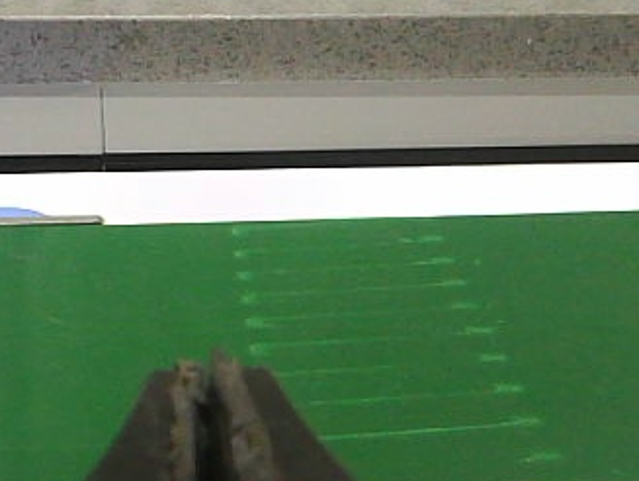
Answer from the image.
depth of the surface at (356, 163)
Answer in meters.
0.583 meters
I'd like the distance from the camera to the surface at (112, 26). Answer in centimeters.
51.1 centimeters
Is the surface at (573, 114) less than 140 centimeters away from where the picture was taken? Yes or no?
yes
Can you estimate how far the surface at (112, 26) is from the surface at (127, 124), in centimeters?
6.1 centimeters
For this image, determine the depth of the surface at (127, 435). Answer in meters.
0.100 meters
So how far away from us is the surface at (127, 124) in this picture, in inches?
21.6 inches
